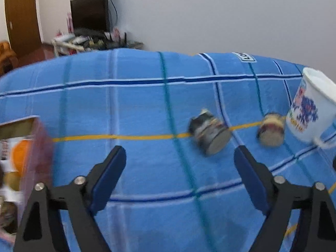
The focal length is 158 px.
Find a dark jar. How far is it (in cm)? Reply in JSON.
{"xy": [210, 132], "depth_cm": 16.4}
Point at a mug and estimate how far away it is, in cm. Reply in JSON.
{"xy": [313, 110], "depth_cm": 16.4}
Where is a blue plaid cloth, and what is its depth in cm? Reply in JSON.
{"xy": [145, 110], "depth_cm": 20.8}
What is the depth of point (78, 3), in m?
1.256
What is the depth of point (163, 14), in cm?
113.1
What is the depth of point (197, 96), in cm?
22.4
